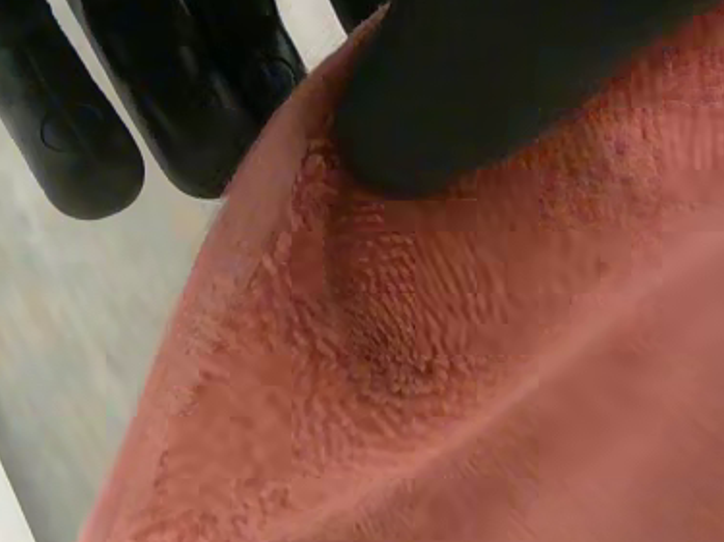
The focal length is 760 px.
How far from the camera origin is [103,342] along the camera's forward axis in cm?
59.6

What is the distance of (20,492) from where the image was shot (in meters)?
0.57

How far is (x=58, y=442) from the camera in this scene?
1.910ft

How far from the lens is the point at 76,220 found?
61.8 cm

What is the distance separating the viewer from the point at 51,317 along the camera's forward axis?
1.981 ft

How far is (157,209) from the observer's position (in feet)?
2.02

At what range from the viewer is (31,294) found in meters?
0.61
